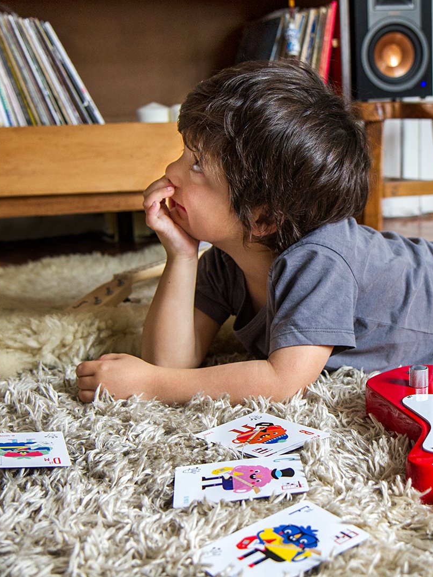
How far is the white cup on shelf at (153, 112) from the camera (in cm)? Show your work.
Endpoints: (136, 112), (170, 112)
Real size ≈ 10.5 cm
Size in pixels = 170 - 136 = 34 px
Focal length ≈ 650 px
Distance = focal length * real size / size in pixels = 650 * 10.5 / 34 = 200.7 cm
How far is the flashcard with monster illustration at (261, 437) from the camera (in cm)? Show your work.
Endpoints: (195, 435), (327, 434)
Real size ≈ 15.8 cm
Size in pixels = sqrt((327 - 195)^2 + (435 - 434)^2) = 132 px
Distance = focal length * real size / size in pixels = 650 * 15.8 / 132 = 77.8 cm
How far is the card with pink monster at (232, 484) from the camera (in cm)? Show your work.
Endpoints: (173, 488), (304, 472)
Real size ≈ 13.7 cm
Size in pixels = sqrt((304 - 173)^2 + (488 - 472)^2) = 132 px
Distance = focal length * real size / size in pixels = 650 * 13.7 / 132 = 67.5 cm
